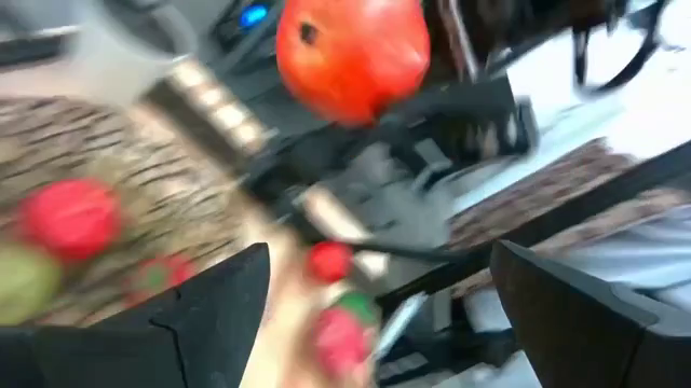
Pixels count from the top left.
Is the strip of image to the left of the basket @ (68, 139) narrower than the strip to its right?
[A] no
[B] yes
[B]
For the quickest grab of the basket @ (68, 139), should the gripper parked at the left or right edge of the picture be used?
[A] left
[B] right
[A]
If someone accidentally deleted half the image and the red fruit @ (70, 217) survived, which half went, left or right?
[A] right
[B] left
[A]
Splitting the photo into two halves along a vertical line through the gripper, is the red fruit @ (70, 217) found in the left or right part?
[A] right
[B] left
[B]
